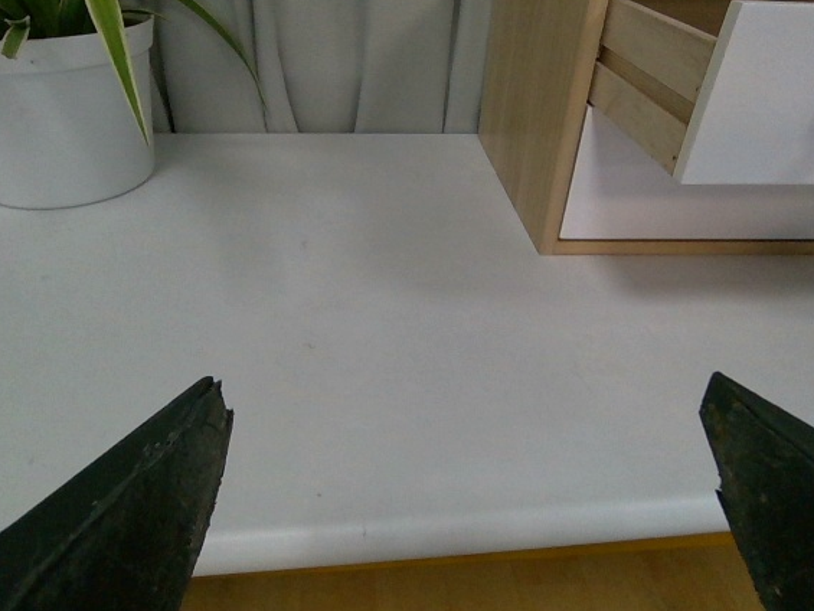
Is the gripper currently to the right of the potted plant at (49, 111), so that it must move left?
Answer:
Yep
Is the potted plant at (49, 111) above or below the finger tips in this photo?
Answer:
Above
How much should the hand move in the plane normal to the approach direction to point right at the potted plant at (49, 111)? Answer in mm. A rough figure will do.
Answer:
Left: 269 millimetres, down: 31 millimetres
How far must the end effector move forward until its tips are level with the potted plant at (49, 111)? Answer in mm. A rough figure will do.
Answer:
Approx. 349 millimetres
